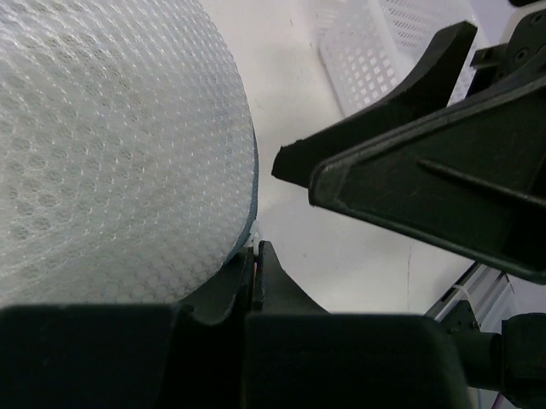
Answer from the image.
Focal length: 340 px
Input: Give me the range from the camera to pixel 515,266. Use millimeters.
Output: 109 millimeters
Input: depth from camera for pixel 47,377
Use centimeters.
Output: 3.0 centimeters
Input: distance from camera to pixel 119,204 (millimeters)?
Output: 86 millimeters
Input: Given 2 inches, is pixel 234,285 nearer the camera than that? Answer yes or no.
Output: no
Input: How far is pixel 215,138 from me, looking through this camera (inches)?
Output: 4.4 inches
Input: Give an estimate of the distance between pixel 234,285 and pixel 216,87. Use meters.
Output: 0.068 meters
